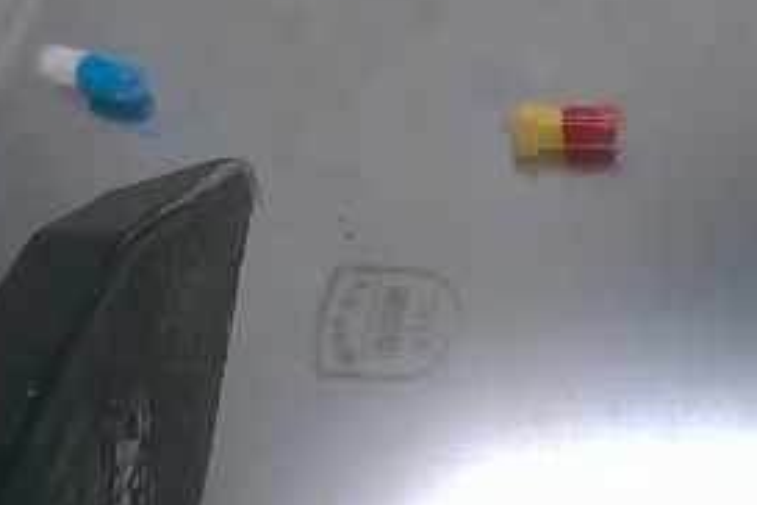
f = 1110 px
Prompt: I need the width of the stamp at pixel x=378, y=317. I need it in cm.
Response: It's about 2.1 centimetres across.

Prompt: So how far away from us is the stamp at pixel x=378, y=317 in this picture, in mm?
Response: It's roughly 172 millimetres from the lens.

